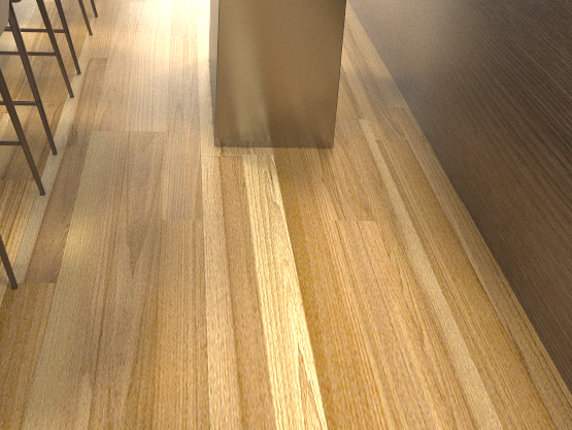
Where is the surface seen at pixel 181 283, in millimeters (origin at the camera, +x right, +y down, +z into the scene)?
(-206, 133, 1833)

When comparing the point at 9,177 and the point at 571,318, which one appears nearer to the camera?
the point at 571,318

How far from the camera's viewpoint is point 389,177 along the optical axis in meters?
2.29

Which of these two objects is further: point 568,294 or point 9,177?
point 9,177

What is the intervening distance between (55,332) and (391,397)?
0.61 meters

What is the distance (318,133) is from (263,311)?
761mm

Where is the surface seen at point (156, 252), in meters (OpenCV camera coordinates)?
(-0.27, 0.08, 1.93)

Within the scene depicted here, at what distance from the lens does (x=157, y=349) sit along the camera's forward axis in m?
1.65

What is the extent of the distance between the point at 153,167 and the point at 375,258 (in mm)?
639

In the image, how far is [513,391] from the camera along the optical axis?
5.27ft

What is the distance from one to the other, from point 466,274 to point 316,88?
678mm

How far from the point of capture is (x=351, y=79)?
289 cm

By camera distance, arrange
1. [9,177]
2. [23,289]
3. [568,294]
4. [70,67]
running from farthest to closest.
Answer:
[70,67], [9,177], [23,289], [568,294]

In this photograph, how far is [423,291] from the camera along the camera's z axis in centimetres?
186

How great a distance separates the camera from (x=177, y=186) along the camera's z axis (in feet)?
7.17

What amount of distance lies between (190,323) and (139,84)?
1216mm

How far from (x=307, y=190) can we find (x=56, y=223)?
0.59 m

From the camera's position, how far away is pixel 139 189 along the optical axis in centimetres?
216

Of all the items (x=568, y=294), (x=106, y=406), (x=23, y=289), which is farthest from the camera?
(x=23, y=289)

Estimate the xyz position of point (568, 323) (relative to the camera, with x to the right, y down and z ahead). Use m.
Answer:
(0.49, 0.19, 1.61)

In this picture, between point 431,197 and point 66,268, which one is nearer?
point 66,268

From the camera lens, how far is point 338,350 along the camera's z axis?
1676 millimetres

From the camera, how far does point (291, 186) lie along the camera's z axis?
2.22 meters
